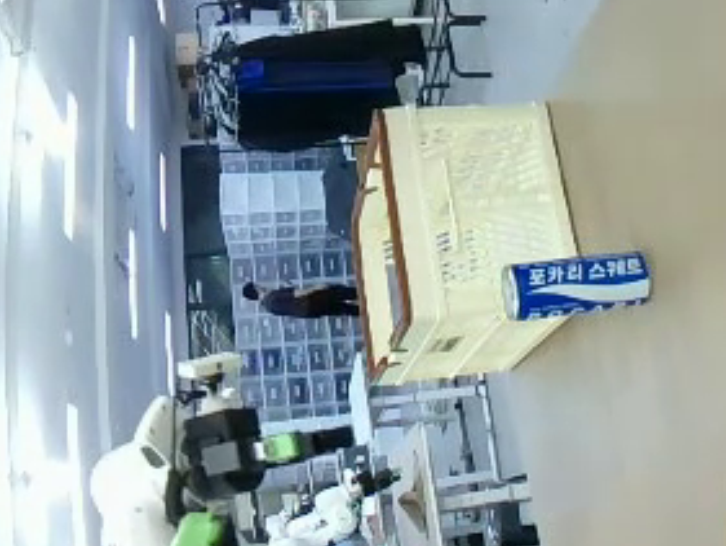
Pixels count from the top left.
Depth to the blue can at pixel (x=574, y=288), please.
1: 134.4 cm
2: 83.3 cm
2
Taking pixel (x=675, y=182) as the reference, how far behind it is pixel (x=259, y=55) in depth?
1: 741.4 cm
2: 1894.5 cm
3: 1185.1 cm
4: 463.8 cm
4
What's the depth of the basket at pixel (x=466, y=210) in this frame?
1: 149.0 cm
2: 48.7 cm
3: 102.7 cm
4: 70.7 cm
3
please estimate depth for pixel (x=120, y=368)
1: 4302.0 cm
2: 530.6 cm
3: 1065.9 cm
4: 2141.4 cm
2
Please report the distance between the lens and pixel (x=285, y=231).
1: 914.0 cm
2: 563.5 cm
2
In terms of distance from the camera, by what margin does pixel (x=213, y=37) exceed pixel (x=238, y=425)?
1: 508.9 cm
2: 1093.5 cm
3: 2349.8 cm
1
